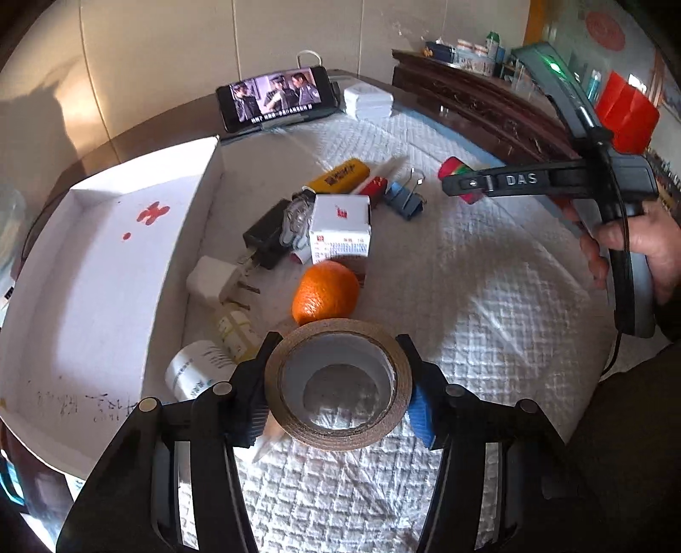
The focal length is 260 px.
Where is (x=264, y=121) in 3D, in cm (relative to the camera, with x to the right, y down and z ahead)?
(-9.8, -20.8, 29.7)

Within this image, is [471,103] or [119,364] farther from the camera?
[471,103]

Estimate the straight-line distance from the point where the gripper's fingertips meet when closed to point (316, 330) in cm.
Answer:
3.8

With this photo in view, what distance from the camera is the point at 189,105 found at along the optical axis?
1.466 ft

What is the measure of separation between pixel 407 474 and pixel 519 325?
0.12m

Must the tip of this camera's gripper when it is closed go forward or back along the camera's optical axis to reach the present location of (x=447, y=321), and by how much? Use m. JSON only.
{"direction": "forward", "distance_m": 0.026}

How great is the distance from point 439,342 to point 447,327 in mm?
12

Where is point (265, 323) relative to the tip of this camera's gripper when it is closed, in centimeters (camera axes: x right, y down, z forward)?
(-4.4, -0.7, 2.5)

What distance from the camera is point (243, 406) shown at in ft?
0.23

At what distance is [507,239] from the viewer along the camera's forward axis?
20.3 cm

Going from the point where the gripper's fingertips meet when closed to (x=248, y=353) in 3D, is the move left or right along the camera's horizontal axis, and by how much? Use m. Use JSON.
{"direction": "left", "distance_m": 0.046}

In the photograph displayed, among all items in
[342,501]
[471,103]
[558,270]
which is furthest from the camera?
[471,103]

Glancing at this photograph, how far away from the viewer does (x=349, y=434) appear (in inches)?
2.93

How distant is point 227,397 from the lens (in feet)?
0.23

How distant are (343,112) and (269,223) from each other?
29.9 cm

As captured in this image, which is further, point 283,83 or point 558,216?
point 283,83

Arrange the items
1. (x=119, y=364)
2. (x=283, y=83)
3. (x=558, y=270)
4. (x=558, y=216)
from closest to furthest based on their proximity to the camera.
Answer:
(x=119, y=364), (x=558, y=270), (x=558, y=216), (x=283, y=83)

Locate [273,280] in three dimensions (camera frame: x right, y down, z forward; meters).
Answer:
(-0.043, 0.002, 0.173)

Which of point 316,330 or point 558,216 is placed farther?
point 558,216

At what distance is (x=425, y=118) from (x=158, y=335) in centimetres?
45.6

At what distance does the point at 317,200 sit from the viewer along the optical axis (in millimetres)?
147

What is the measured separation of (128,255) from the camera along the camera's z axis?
18.2 centimetres

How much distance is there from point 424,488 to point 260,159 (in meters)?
0.32

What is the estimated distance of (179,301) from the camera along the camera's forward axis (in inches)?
5.77

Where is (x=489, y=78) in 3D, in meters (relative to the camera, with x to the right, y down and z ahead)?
(0.454, -0.592, 0.509)

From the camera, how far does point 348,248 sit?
5.52 inches

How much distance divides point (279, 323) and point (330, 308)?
43 mm
